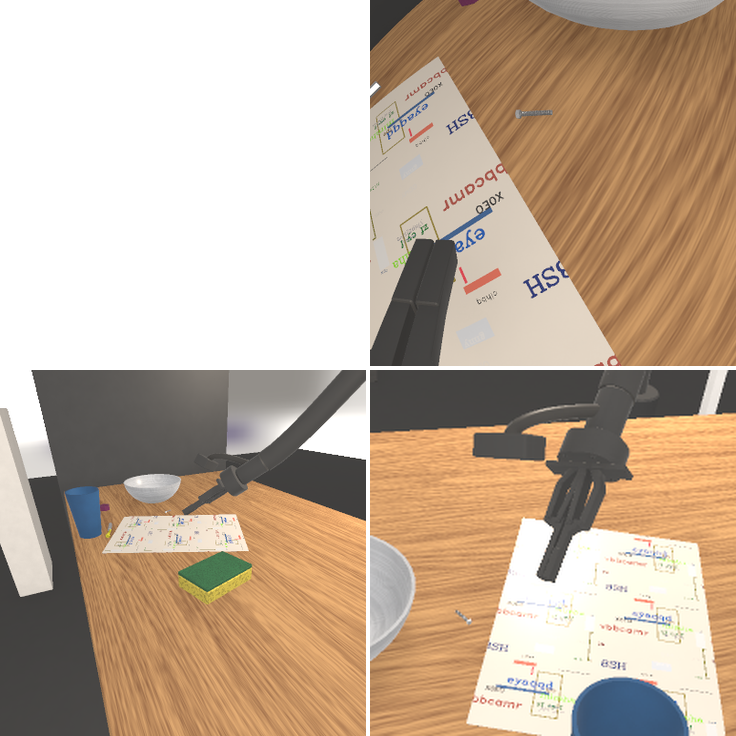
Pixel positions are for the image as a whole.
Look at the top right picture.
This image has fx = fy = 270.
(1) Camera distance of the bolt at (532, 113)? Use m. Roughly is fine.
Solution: 0.15
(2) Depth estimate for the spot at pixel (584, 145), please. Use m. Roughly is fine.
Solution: 0.14
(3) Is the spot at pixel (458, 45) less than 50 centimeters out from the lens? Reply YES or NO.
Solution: YES
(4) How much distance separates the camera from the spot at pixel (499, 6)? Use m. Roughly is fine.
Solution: 0.21
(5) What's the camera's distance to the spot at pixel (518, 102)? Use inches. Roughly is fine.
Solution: 6
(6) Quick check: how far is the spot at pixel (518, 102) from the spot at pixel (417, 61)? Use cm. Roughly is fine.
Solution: 12
